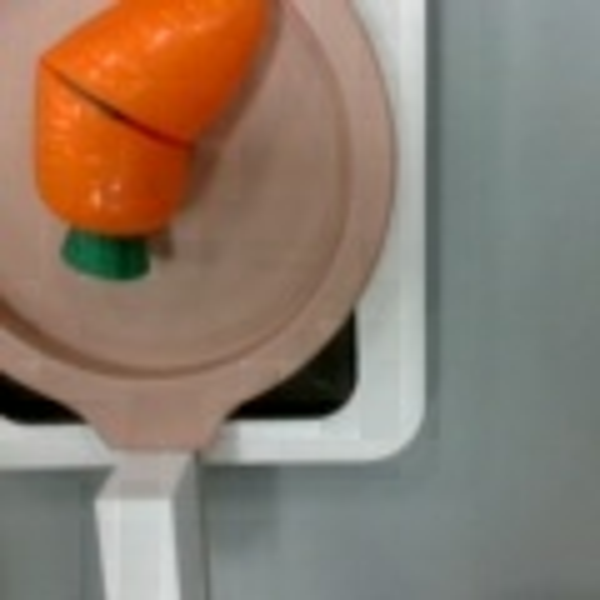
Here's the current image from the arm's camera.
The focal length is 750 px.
Operator: Determine whether the spot at pixel (182, 87) is positioned farther from the camera than the white handle at (147, 532). Return a boolean.
Robot: False
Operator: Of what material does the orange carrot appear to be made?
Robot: Shiny moulded plastic
Operator: the carrot at (137, 107) vs the pink pan at (287, 237), which is further away
Robot: pink pan
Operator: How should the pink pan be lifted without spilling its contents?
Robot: Grasp its handle and keep it level
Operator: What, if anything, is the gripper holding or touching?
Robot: No gripper is visible in the photo, and nothing appears to be held.
